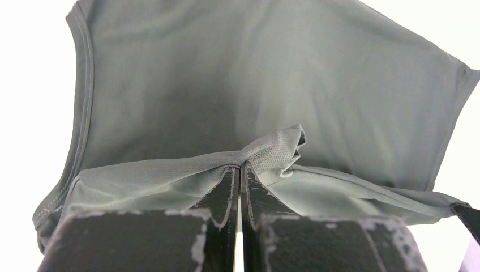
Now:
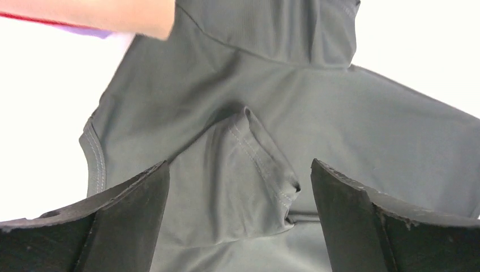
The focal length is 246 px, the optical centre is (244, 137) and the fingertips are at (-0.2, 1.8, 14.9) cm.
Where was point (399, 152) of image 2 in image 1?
[371, 73]
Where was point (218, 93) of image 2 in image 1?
out of view
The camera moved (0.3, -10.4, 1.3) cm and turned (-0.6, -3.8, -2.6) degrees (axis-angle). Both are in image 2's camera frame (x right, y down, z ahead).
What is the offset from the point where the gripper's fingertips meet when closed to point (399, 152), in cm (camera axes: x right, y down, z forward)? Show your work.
Match in image 1: (371, 73)
Lens distortion: small
With the camera's turn undone = (371, 73) rotated by (0.6, 3.8, 2.6) degrees = (396, 74)
Disparity in y = 74 - 152 = -78 px
Pixels from centre = 74 - 137 = -63 px
Depth = (focal length * move down - pixels from centre * move ahead) / disparity = (246 * (-10.4) - (-63) * 1.3) / (-78) = (-2558.4 - (-81.9)) / (-78) = -2476.5 / (-78) = 31.8 cm
Right of the camera ~ 20.3 cm
Down from the camera ~ 1.9 cm
Offset = (right, down, depth) - fingertips = (20.3, 1.9, 31.8) - (-0.2, 1.8, 14.9) = (20.5, 0.1, 16.9) cm
Between the fingers? no
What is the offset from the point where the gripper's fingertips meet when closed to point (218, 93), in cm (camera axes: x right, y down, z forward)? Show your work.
Match in image 1: out of view, so can't triangulate
Depth by eye ~ 21.8 cm
Right of the camera = (x - centre x) * depth / focal length = (218 - 244) * 21.8 / 246 = -2.3 cm
Down from the camera = (y - centre y) * depth / focal length = (93 - 137) * 21.8 / 246 = -3.9 cm
Offset = (right, down, depth) - fingertips = (-2.3, -3.9, 21.8) - (-0.2, 1.8, 14.9) = (-2.1, -5.7, 6.9) cm
Between the fingers? no
